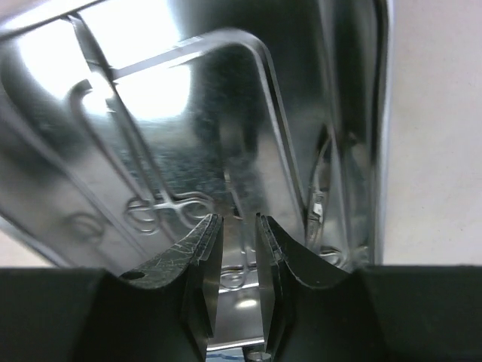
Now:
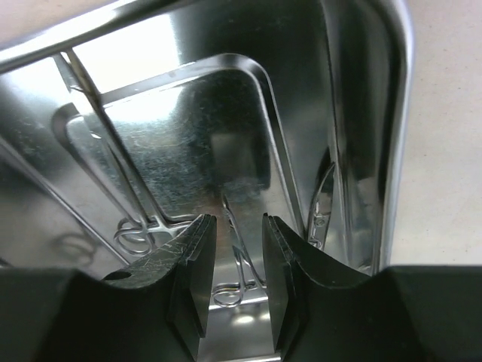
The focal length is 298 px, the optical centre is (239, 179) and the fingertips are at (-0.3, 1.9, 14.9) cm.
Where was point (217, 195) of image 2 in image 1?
[221, 170]
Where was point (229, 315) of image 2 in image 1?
[233, 298]
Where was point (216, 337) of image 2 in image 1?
[220, 320]
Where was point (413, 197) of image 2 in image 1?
[408, 173]
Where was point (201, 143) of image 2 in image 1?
[206, 117]
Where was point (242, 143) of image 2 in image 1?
[244, 117]
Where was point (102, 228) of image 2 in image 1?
[111, 206]
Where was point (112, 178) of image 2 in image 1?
[122, 153]
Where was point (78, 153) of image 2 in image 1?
[91, 128]
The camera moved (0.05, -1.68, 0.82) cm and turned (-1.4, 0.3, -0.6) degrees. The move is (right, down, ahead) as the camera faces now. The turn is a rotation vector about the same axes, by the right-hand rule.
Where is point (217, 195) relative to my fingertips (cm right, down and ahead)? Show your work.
In image 1: (221, 170)
Lens distortion: small
Corrected for the turn = (221, 170) rotated by (1.4, -0.3, 0.6) degrees = (220, 163)
Shift in y = 163 - 195 = -32 px
Pixels from centre = 163 - 179 = -16 px
Depth = (focal length · move down - pixels from centre · move ahead) / shift = (298 · (-1.68) - (-16) · 0.82) / (-32) = (-500.64 - (-13.12)) / (-32) = -487.52 / (-32) = 15.2 cm
Right of the camera = (x - centre x) · depth / focal length = (217 - 239) · 15.2 / 298 = -1.1 cm
Down from the camera = (y - centre y) · depth / focal length = (195 - 179) · 15.2 / 298 = 0.8 cm
From the fingertips = (right, down, depth) - fingertips = (-1.1, 0.8, 15.2) - (-0.3, 1.9, 14.9) = (-0.8, -1.1, 0.3) cm
If I closed now, would that point be between the fingertips? maybe
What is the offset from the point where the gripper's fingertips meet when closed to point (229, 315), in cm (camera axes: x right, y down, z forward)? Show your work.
In image 1: (233, 298)
Lens distortion: small
Corrected for the turn = (233, 298) rotated by (1.4, -0.3, 0.6) degrees = (230, 290)
Shift in y = 290 - 315 = -25 px
Pixels from centre = 290 - 179 = 111 px
Depth = (focal length · move down - pixels from centre · move ahead) / shift = (298 · (-1.68) - 111 · 0.82) / (-25) = (-500.64 - 91.02) / (-25) = -591.66 / (-25) = 23.7 cm
Right of the camera = (x - centre x) · depth / focal length = (229 - 239) · 23.7 / 298 = -0.8 cm
Down from the camera = (y - centre y) · depth / focal length = (315 - 179) · 23.7 / 298 = 10.8 cm
From the fingertips = (right, down, depth) - fingertips = (-0.8, 10.8, 23.7) - (-0.3, 1.9, 14.9) = (-0.5, 8.9, 8.8) cm
If I closed now, would that point be between the fingertips? no
